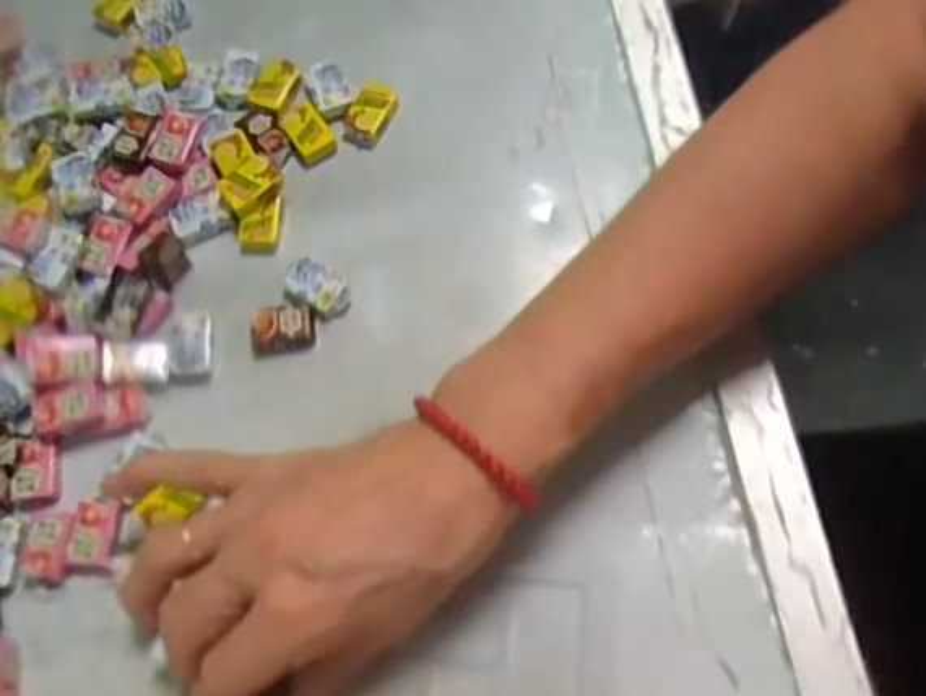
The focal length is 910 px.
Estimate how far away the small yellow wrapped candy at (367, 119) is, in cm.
41.0
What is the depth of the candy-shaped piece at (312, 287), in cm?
38.3
